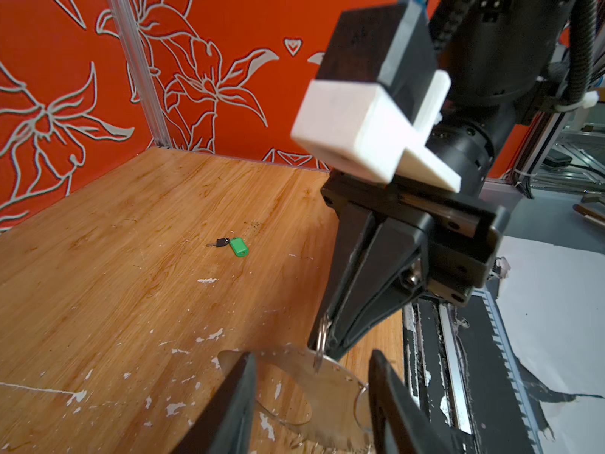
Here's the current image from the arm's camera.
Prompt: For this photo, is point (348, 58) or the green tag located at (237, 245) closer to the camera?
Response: point (348, 58)

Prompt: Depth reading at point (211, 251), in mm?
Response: Roughly 452 millimeters.

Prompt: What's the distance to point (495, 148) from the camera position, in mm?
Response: Somewhere near 160 millimeters.

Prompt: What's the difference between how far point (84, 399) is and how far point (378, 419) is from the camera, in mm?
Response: 203 millimeters more distance.

